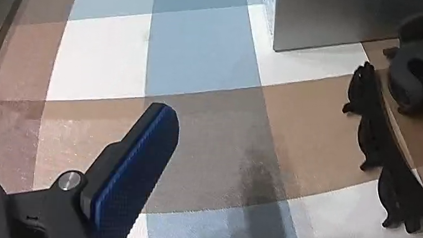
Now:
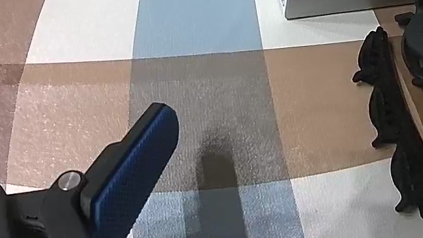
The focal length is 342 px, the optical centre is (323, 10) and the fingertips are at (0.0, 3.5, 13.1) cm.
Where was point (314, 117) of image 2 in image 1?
[308, 145]
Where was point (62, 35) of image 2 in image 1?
[79, 75]
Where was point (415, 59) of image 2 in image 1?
[400, 90]
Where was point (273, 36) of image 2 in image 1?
[269, 73]
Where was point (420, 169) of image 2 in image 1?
[405, 189]
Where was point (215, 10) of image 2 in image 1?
[217, 50]
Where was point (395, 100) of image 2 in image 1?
[381, 127]
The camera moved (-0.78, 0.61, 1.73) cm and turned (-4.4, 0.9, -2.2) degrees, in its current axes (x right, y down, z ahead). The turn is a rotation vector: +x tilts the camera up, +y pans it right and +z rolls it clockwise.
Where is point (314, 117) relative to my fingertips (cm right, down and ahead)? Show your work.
Match in image 1: (308, 145)
Lens distortion: too large to triangulate
Estimated depth ≈ 14.0 cm
Right of the camera = (x − centre x) × depth / focal length = (314 − 323) × 14.0 / 342 = -0.4 cm
Down from the camera = (y − centre y) × depth / focal length = (117 − 10) × 14.0 / 342 = 4.4 cm
Offset = (right, down, depth) − fingertips = (-0.4, 4.4, 14.0) − (0.0, 3.5, 13.1) = (-0.4, 0.9, 0.9) cm
If I closed now, would that point be between the fingertips? maybe
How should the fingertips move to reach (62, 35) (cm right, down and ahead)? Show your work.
Match in image 1: (79, 75)
Lens distortion: too large to triangulate
Estimated depth ≈ 13.7 cm
Right of the camera ≈ -13.3 cm
Down from the camera ≈ 1.3 cm
Offset = (right, down, depth) − fingertips = (-13.3, 1.3, 13.7) − (0.0, 3.5, 13.1) = (-13.3, -2.2, 0.6) cm
If I closed now, would that point be between the fingertips? no
